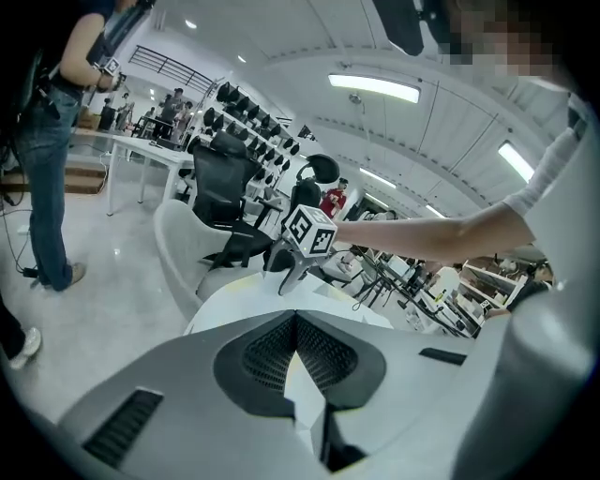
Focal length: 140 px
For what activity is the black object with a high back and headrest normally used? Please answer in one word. Sitting
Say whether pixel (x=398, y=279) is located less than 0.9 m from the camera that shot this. no
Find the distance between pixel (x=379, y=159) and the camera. 3.32 m
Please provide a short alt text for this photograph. A fisheye view from a gripper shows a person's outstretched arm beside a marker-covered cube in a busy, bright workspace.
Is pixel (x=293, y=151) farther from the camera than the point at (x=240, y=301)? yes
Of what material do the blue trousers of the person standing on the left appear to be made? Denim
